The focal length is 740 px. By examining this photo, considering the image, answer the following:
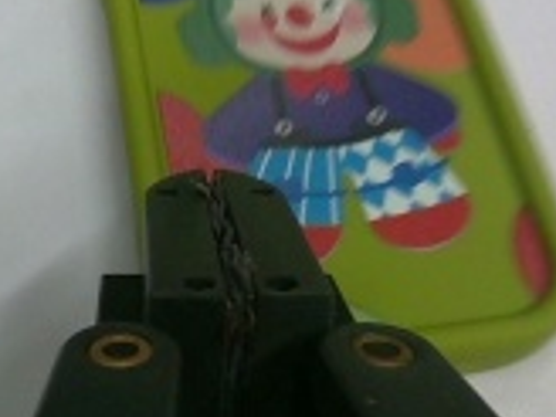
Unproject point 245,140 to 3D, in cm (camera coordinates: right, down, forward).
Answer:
(-0.7, -1.3, 14.0)

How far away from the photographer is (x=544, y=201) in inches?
5.59

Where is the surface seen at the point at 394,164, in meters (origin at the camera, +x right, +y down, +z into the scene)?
(0.021, -0.008, 0.142)

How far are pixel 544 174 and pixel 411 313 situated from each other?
0.04 metres

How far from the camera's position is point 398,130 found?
146mm

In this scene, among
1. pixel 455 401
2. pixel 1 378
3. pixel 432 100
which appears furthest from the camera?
pixel 432 100

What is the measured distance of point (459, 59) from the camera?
0.510ft

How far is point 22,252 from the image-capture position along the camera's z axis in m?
0.13

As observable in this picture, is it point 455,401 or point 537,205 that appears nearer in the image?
point 455,401

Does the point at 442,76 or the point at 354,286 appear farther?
the point at 442,76

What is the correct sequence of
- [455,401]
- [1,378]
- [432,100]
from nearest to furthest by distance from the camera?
[455,401]
[1,378]
[432,100]

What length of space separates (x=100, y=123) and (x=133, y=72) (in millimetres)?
14

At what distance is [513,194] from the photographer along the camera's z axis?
14.4 cm

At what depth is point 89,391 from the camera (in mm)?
61

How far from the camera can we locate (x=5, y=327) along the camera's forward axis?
0.416ft

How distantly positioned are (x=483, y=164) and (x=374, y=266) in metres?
0.03

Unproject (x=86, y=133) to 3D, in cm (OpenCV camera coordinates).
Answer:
(-3.9, -1.5, 14.6)

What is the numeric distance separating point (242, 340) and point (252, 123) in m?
0.07

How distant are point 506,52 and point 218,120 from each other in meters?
0.07

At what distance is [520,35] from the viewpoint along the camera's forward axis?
17.4 centimetres

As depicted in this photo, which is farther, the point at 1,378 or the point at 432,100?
the point at 432,100

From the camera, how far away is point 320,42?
152 millimetres
